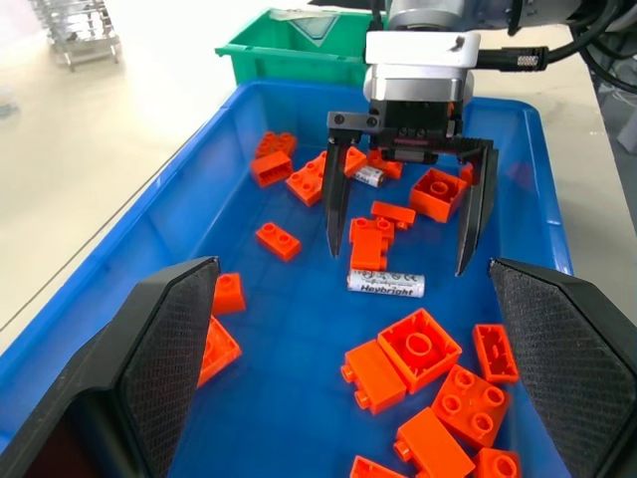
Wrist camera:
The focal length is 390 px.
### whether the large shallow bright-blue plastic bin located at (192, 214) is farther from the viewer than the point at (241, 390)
yep

